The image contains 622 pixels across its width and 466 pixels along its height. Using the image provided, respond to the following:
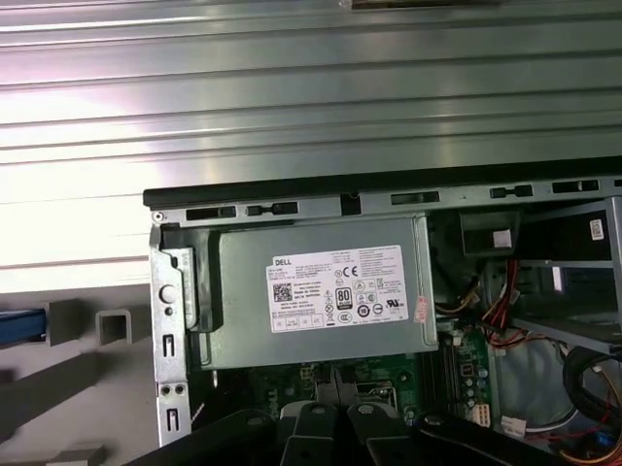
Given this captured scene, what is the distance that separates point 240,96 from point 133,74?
4.35 inches

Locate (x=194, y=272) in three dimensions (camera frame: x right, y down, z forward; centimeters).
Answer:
(-6.1, 1.8, 20.4)

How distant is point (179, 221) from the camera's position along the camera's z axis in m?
0.207

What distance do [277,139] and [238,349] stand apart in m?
0.232

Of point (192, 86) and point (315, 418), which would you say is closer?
point (315, 418)

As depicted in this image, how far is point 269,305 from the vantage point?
0.215m

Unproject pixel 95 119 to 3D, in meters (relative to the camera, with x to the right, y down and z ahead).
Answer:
(-0.215, -0.118, 0.380)

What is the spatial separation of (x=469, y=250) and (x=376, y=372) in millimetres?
178

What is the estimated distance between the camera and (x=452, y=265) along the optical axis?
1.210ft

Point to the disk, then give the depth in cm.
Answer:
(18, 325), 29.7 cm

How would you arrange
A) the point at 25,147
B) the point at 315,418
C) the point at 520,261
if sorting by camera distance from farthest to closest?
the point at 25,147 → the point at 520,261 → the point at 315,418

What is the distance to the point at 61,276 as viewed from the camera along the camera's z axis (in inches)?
14.58

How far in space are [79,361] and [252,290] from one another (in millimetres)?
228

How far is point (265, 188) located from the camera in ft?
0.683

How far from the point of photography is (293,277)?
0.710ft

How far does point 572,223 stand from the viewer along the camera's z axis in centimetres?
25.6

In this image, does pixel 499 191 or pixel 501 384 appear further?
pixel 501 384

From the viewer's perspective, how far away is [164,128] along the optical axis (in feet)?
1.249
